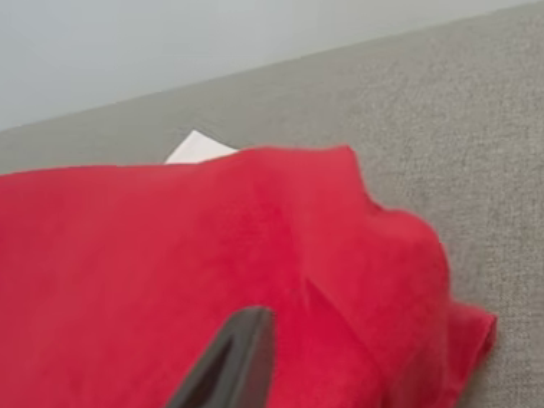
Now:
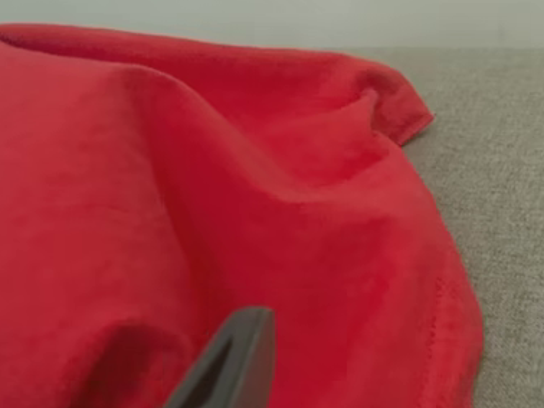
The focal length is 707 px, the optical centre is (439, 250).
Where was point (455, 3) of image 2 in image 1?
[367, 20]
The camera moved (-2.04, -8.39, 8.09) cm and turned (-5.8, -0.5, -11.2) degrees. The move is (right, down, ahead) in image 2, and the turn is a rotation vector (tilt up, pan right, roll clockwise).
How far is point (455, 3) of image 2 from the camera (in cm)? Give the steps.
In image 1: (367, 20)
Lens distortion: small
Without the rotation = (367, 20) rotated by (5.8, 0.5, 11.2) degrees = (425, -71)
Disparity in y = -71 - 3 = -74 px
Pixels from centre = -71 - 250 = -321 px
Depth = (focal length * move down - pixels from centre * move ahead) / disparity = (707 * (-8.39) - (-321) * 8.09) / (-74) = (-5931.73 - (-2596.89)) / (-74) = -3334.84 / (-74) = 45.1 cm
